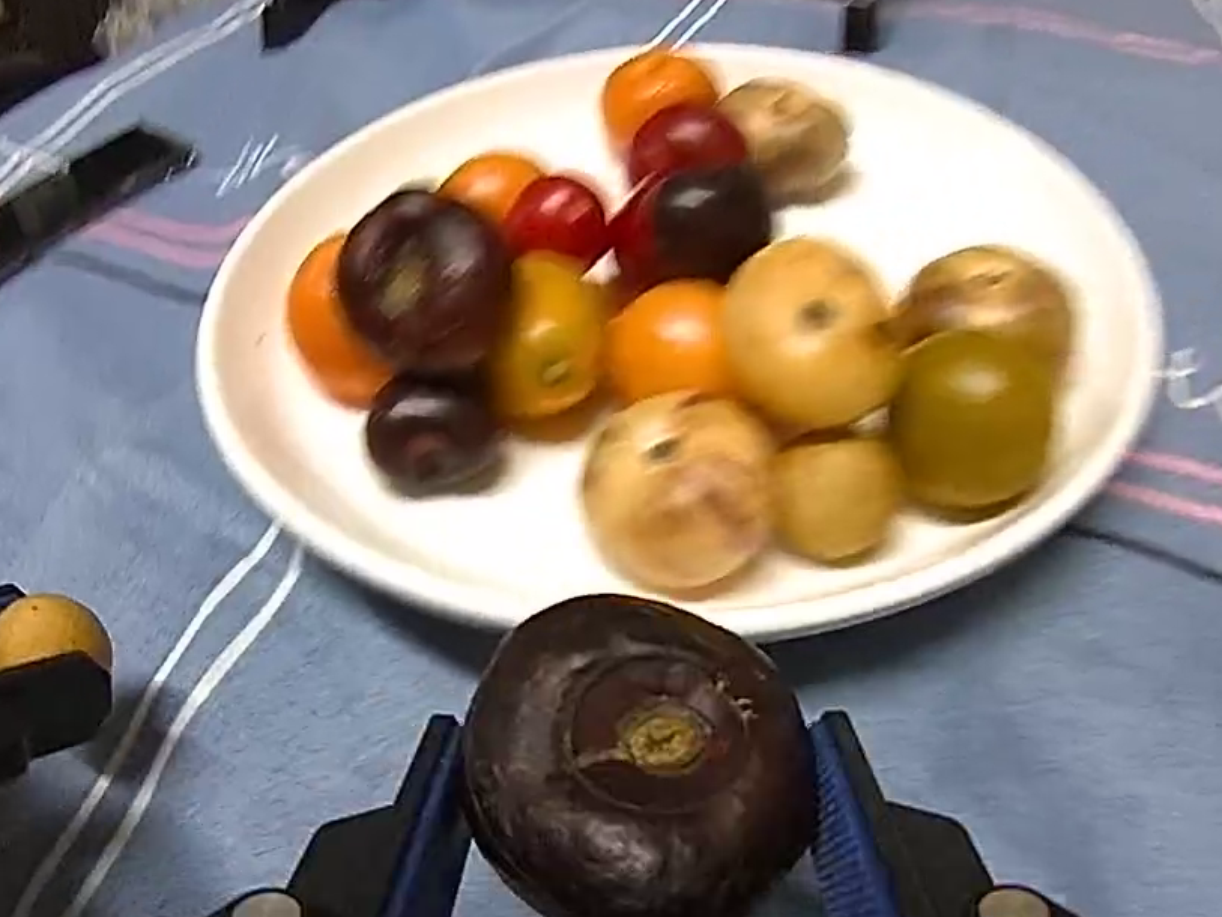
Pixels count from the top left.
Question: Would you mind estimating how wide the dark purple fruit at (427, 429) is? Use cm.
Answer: About 3 centimetres

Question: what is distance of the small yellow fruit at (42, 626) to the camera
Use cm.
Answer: About 15 centimetres

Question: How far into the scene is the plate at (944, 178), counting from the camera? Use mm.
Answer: About 280 millimetres

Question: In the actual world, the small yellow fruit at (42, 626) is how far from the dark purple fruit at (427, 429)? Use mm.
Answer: About 92 millimetres

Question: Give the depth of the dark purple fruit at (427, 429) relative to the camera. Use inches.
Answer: About 8 inches

